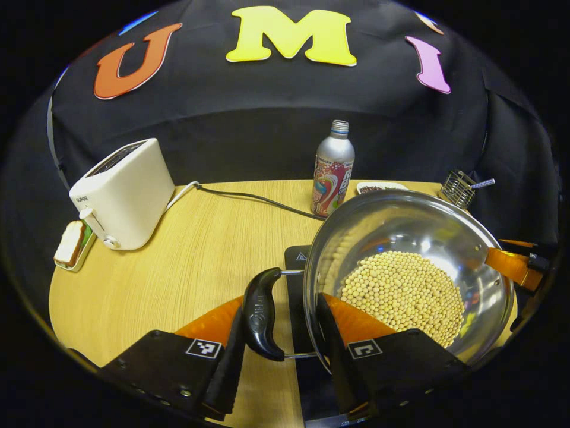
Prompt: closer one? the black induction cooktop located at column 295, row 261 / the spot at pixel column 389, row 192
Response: spot at pixel column 389, row 192

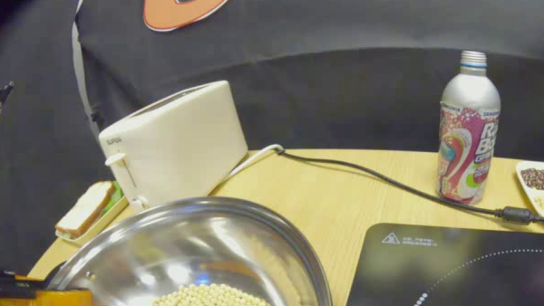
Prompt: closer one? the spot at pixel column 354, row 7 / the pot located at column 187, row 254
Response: pot located at column 187, row 254

